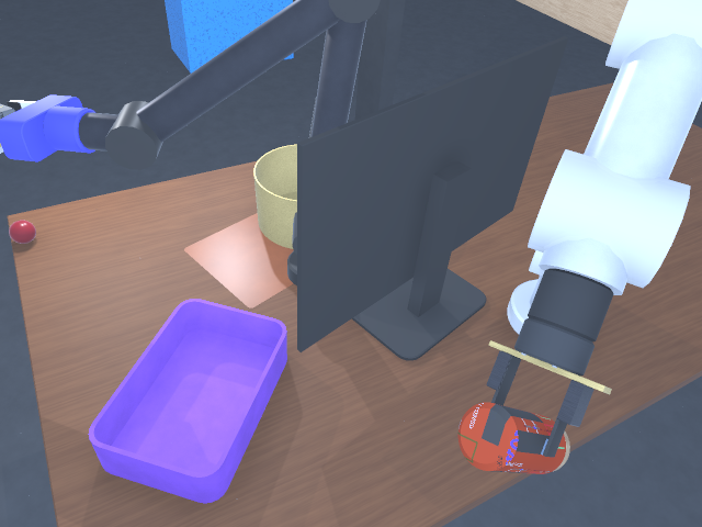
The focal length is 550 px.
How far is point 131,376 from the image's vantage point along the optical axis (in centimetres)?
73.9

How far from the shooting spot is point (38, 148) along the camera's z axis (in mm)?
727

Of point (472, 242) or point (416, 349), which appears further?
point (472, 242)

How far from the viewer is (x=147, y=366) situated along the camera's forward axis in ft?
2.55

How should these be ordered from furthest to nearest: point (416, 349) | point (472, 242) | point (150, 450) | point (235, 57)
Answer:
point (472, 242), point (416, 349), point (150, 450), point (235, 57)

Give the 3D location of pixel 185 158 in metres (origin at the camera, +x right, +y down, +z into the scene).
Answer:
(-0.768, -0.488, 2.575)

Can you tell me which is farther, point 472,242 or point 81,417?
point 472,242

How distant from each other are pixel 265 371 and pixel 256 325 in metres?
0.11

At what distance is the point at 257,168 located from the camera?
1057 millimetres

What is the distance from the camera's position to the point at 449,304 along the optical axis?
0.96 m

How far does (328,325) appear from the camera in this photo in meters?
0.78

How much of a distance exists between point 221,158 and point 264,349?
189.9 centimetres

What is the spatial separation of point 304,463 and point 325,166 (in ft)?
1.30

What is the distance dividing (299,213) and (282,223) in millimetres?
414

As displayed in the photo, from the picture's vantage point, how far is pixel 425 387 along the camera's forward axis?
83.6 centimetres

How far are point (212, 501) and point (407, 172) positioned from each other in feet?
1.57

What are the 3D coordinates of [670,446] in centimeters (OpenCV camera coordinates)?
(92.8, 53.0, 160.6)

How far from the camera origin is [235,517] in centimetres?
67.5

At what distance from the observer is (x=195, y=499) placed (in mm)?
681

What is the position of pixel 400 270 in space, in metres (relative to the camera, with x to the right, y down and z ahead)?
(0.077, 0.011, 0.850)

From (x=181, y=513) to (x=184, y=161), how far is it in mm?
2108

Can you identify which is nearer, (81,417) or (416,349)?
(81,417)

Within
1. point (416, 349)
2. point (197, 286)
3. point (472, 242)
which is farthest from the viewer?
point (472, 242)
